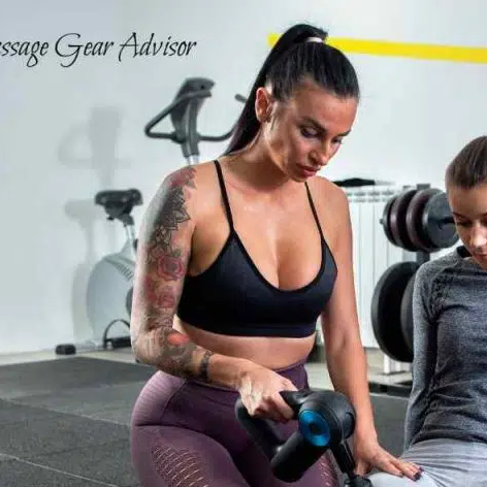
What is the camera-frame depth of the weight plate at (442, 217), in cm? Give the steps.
Edge pixels: (433, 195), (449, 247)
Actual size across the line of sight ≈ 20.4 cm
Apparent size = sqrt((449 - 433)^2 + (247 - 195)^2) = 54 px
Focal length ≈ 980 px
Distance = focal length * actual size / apparent size = 980 * 20.4 / 54 = 370.2 cm
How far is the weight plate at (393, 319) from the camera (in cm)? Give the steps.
Edge pixels: (400, 261), (394, 360)
Actual size across the line of sight ≈ 37.1 cm
Apparent size = sqrt((400 - 394)^2 + (360 - 261)^2) = 99 px
Distance = focal length * actual size / apparent size = 980 * 37.1 / 99 = 367.3 cm
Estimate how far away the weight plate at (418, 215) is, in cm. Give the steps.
Edge pixels: (424, 187), (421, 252)
Actual size across the line of sight ≈ 24.0 cm
Apparent size = sqrt((424 - 421)^2 + (252 - 187)^2) = 65 px
Distance = focal length * actual size / apparent size = 980 * 24.0 / 65 = 361.8 cm
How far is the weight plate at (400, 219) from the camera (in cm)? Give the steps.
Edge pixels: (409, 188), (406, 250)
Actual size across the line of sight ≈ 23.4 cm
Apparent size = sqrt((409 - 406)^2 + (250 - 188)^2) = 62 px
Distance = focal length * actual size / apparent size = 980 * 23.4 / 62 = 369.9 cm
